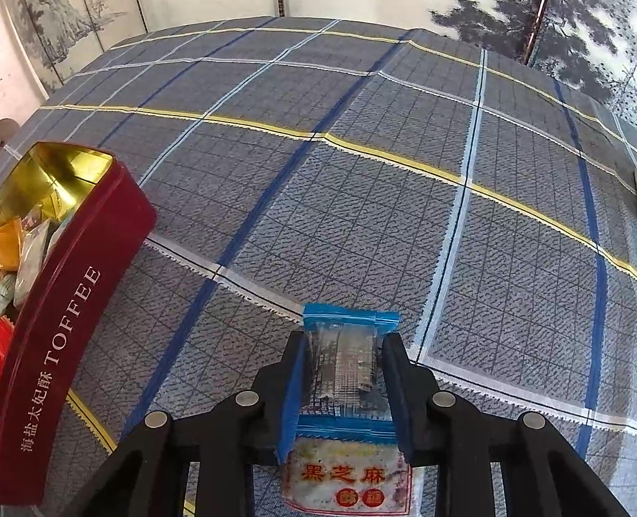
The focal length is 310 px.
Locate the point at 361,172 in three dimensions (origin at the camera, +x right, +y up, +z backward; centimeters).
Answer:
(2.5, 5.2, -17.6)

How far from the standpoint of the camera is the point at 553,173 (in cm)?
17.2

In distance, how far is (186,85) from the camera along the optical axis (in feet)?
0.856

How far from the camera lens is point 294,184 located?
0.173 metres

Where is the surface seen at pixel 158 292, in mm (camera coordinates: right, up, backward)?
(-86, -18, -146)

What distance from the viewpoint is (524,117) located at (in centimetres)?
20.7

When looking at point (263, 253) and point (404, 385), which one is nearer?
point (404, 385)

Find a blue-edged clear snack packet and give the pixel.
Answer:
[343, 352]

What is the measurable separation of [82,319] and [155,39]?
0.554 m

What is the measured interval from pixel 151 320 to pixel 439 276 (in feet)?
0.483

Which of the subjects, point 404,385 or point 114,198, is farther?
point 114,198

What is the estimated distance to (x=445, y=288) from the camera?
0.449 ft

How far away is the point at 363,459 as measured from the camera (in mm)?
84

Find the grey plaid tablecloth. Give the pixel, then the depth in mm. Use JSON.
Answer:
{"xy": [442, 203], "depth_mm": 160}

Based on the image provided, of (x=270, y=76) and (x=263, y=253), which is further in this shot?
(x=270, y=76)

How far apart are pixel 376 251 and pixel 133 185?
0.452ft

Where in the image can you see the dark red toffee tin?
[69, 308]

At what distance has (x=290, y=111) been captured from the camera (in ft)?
0.701

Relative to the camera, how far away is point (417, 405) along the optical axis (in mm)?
75

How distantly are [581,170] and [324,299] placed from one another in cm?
23.3
